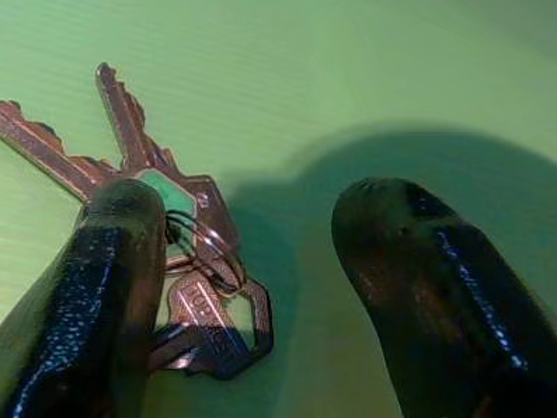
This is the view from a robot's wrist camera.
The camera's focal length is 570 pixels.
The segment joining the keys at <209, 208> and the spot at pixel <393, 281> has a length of 0.051 metres.
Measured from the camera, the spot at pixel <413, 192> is 0.092 metres away.
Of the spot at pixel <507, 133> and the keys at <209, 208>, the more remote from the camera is the spot at pixel <507, 133>.
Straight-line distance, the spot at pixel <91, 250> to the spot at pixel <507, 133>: 0.158 metres.
